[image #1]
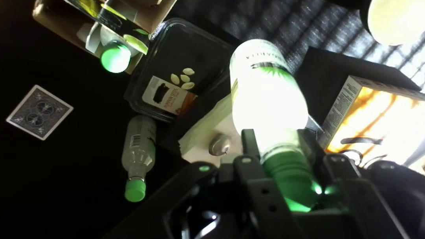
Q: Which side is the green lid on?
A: right
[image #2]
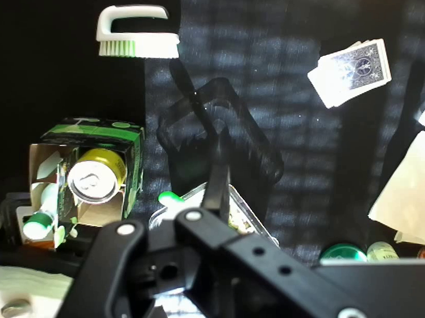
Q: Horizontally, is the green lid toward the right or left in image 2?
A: left
